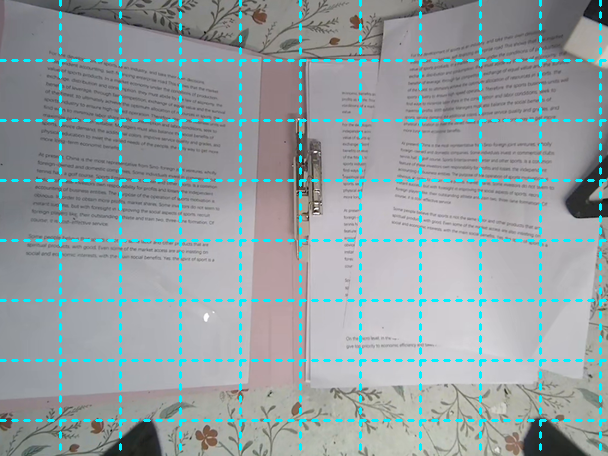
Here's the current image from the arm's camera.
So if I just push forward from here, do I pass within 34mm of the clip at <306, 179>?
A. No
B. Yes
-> A
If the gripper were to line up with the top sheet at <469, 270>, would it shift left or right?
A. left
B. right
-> B
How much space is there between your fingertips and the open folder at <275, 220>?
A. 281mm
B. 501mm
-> A
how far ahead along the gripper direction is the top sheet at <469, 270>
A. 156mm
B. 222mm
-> B
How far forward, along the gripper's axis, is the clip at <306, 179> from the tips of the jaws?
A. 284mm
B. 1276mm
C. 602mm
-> A
